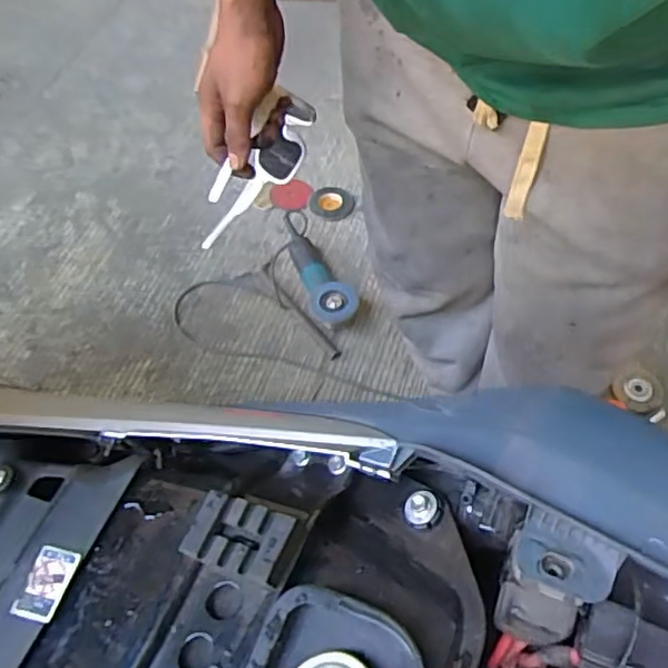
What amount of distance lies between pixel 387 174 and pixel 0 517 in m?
0.438

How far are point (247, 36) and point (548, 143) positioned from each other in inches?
10.57

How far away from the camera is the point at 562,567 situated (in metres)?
0.303

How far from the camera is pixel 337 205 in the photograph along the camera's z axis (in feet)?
5.121

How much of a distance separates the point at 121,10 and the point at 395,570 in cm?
201.1

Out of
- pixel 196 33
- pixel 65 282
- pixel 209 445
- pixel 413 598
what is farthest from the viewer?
pixel 196 33

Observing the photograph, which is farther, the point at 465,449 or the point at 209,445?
the point at 209,445

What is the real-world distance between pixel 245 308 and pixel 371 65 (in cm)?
89.2

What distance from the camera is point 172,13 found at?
2.006 metres

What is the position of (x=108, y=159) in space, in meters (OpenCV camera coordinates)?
(-0.528, -0.421, 1.710)

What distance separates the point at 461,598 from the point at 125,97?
1756 millimetres

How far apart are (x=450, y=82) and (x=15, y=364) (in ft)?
3.820

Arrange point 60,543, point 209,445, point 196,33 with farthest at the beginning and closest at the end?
1. point 196,33
2. point 209,445
3. point 60,543

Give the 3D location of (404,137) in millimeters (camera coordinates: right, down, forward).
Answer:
(69, -180, 612)

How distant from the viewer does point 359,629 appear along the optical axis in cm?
36.4

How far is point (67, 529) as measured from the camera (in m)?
0.450

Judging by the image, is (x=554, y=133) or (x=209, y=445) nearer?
(x=554, y=133)

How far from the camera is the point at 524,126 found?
0.500 m

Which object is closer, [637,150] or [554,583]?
[554,583]

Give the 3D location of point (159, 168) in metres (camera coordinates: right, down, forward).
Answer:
(-0.410, -0.404, 1.715)

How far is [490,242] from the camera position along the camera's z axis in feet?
2.345

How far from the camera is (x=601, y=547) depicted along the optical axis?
0.302 m

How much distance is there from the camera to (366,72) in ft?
1.966
